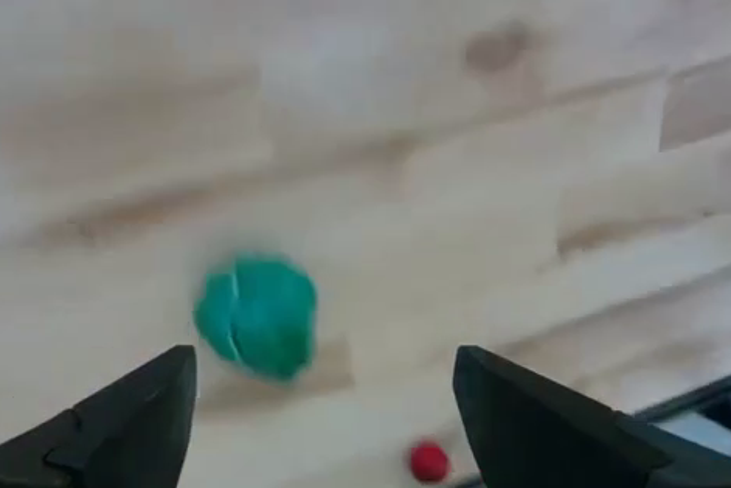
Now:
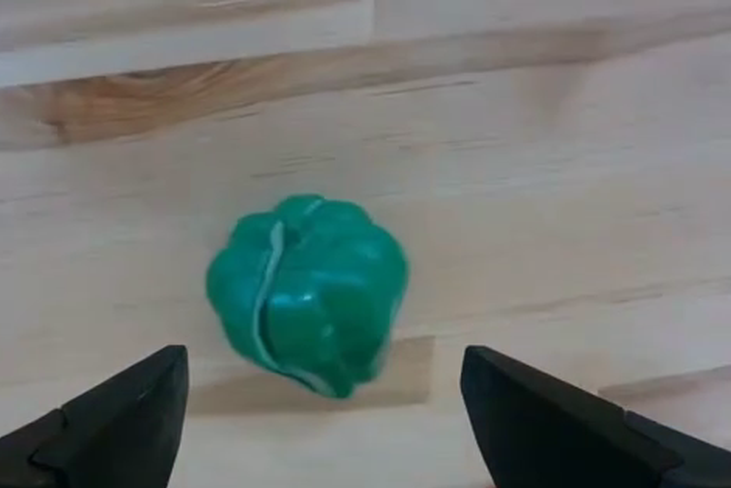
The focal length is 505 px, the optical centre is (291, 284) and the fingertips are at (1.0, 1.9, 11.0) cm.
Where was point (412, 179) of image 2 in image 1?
[309, 237]
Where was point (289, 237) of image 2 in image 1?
[241, 286]
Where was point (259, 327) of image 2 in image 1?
[233, 341]
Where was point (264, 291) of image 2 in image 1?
[232, 319]
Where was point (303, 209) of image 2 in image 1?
[245, 266]
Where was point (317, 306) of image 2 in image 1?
[268, 325]
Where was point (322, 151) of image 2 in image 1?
[251, 229]
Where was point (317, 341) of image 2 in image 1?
[267, 343]
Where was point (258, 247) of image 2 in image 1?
[223, 294]
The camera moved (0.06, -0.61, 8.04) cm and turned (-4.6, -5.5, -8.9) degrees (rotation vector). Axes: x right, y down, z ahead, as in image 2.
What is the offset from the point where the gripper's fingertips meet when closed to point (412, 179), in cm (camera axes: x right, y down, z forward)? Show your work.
Match in image 1: (309, 237)
Lens distortion: small
Corrected for the turn = (309, 237) rotated by (4.6, 5.5, 8.9) degrees = (369, 202)
Parallax in x = 369 − 412 = -43 px
Pixels from centre = 369 − 291 = 78 px
Depth = (focal length × move right − pixels from centre × move ahead) / parallax = (505 × 0.06 − 78 × 8.04) / (-43) = (30.3 − 627.12) / (-43) = -596.82 / (-43) = 13.9 cm
Right of the camera = (x − centre x) × depth / focal length = (412 − 291) × 13.9 / 505 = 3.3 cm
Down from the camera = (y − centre y) × depth / focal length = (179 − 284) × 13.9 / 505 = -2.9 cm
From the fingertips = (right, down, depth) − fingertips = (3.3, -2.9, 13.9) − (1.0, 1.9, 11.0) = (2.3, -4.8, 2.9) cm
Is that point where the fingertips would close? no
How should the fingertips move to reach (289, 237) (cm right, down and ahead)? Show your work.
Match in image 1: (241, 286)
Lens distortion: small
Corrected for the turn = (241, 286) rotated by (4.6, 5.5, 8.9) degrees = (293, 242)
Parallax in y = 242 − 237 = 5 px, too small to triangulate
Depth by eye ≈ 12.7 cm
Right of the camera = (x − centre x) × depth / focal length = (289 − 291) × 12.7 / 505 = -0.1 cm
Down from the camera = (y − centre y) × depth / focal length = (237 − 284) × 12.7 / 505 = -1.2 cm
From the fingertips = (right, down, depth) − fingertips = (-0.1, -1.2, 12.7) − (1.0, 1.9, 11.0) = (-1.1, -3.1, 1.7) cm
Is that point where the fingertips would close? no
